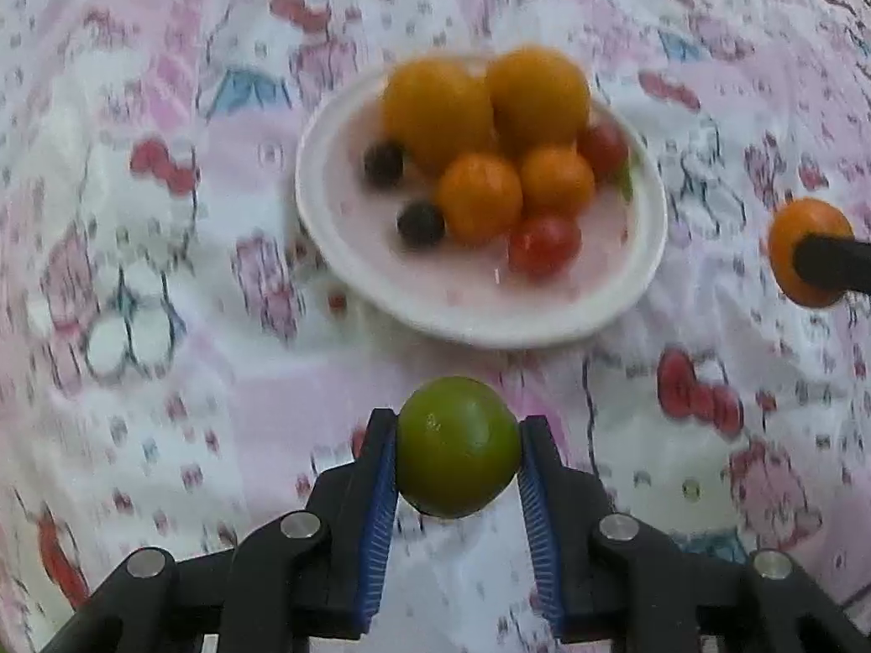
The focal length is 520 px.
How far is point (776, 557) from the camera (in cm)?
6.4
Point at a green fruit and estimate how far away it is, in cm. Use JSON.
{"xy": [458, 446], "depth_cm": 10.6}
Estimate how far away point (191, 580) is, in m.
0.067
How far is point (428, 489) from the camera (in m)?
0.106
